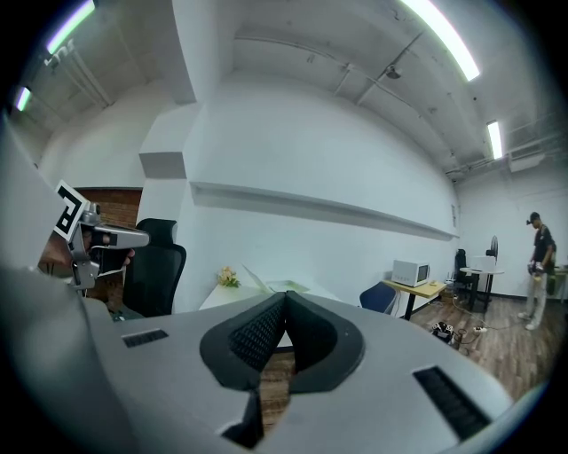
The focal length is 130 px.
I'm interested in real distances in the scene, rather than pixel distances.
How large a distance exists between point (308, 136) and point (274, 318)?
4.378ft

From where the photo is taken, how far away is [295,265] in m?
1.112

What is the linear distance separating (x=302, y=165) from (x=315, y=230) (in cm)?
57.2

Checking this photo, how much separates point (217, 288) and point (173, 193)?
72.3 centimetres

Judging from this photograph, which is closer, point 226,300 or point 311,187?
point 226,300

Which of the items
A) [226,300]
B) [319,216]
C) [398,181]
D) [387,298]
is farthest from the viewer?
[398,181]

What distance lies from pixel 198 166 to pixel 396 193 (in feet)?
6.477

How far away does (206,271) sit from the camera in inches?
37.56

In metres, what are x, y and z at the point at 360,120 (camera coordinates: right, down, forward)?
(0.935, -1.325, 1.265)

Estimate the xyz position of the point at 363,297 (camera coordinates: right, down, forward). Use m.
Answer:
(0.702, 0.633, 1.022)

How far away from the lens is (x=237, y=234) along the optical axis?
1030mm

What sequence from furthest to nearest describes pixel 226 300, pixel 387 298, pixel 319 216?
1. pixel 319 216
2. pixel 387 298
3. pixel 226 300

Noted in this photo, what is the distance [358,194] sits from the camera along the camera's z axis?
3.679 feet

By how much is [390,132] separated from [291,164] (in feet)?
5.793

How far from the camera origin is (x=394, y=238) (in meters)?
1.402

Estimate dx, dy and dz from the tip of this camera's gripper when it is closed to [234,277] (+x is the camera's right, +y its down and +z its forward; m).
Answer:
(-0.353, 0.305, 0.784)

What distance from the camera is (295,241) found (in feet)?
3.702

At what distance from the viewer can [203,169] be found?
0.858m

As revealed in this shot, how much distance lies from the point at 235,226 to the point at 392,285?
5.408 ft

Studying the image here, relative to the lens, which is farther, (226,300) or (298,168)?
(298,168)

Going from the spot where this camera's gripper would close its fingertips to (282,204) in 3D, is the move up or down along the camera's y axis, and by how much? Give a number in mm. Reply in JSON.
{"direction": "up", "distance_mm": 246}

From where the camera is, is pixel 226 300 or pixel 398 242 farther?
pixel 398 242

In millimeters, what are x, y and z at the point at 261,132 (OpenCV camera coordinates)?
(-199, -791, 976)

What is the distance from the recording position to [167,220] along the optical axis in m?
0.691

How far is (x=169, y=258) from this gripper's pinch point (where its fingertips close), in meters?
0.858

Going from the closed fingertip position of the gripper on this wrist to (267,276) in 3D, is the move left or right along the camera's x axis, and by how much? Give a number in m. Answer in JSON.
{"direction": "left", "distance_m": 0.137}

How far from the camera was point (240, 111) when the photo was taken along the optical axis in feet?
3.121
